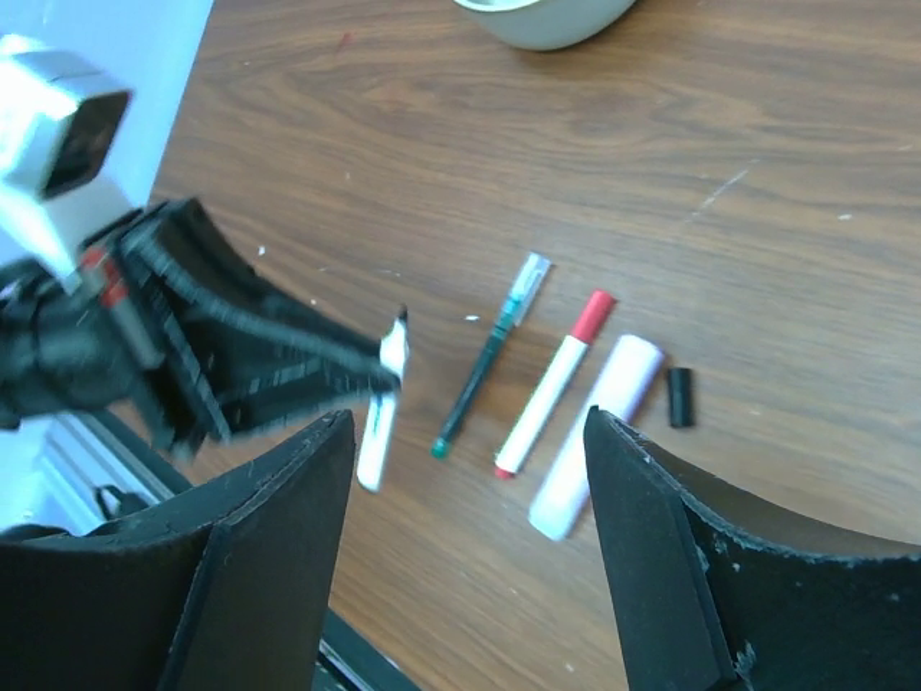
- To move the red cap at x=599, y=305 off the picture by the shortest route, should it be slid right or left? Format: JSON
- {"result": "right"}
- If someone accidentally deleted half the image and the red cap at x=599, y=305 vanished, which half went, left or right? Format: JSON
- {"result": "right"}
